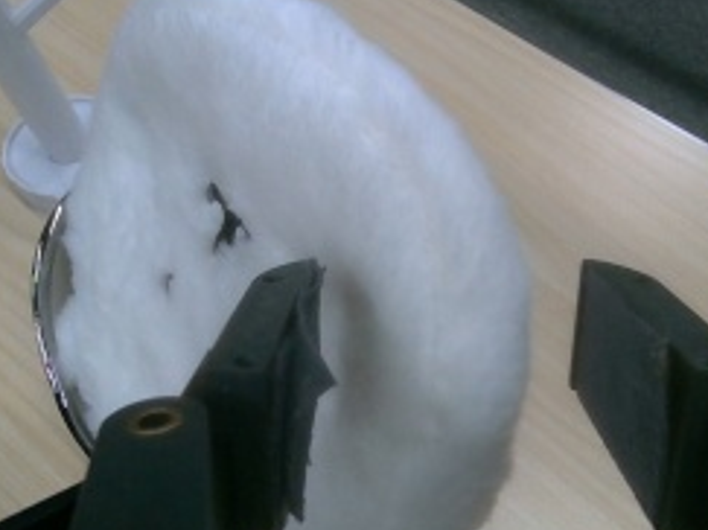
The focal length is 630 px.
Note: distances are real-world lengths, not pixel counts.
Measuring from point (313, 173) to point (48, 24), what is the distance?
0.303m

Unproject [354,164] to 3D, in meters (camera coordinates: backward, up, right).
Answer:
(-0.108, 0.017, 0.000)

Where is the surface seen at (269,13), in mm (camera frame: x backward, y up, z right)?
(-120, 48, -16)

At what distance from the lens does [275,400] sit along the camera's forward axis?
71 mm

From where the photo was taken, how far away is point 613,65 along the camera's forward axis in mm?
1228

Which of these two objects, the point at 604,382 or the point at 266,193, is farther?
the point at 266,193

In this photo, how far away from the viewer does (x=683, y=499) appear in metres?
0.072

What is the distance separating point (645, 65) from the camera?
1.225 metres

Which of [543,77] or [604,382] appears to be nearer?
[604,382]

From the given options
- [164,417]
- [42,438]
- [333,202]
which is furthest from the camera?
[42,438]

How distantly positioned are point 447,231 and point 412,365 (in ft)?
0.075

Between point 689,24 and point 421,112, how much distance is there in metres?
1.422

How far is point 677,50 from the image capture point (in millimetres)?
1236

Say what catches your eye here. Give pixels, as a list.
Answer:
- fluffy white hat [327, 295]

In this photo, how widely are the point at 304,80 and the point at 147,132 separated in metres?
0.056

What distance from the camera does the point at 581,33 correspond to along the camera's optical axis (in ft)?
4.149

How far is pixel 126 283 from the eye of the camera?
162 mm

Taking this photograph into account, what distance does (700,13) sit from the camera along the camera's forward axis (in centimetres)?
128.2
